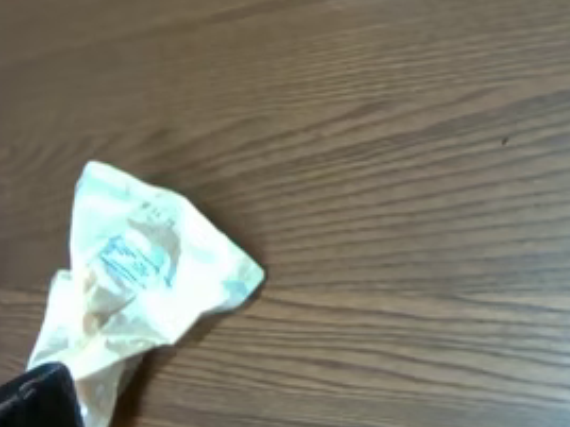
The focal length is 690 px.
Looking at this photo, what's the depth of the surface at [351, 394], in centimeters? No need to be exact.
39 centimeters
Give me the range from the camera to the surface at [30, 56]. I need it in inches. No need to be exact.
27 inches
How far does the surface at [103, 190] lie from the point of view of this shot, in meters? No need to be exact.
0.48 meters
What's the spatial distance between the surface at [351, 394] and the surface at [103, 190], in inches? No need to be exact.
8 inches
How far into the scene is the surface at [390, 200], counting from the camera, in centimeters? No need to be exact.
41 centimeters
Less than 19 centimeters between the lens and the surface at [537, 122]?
no
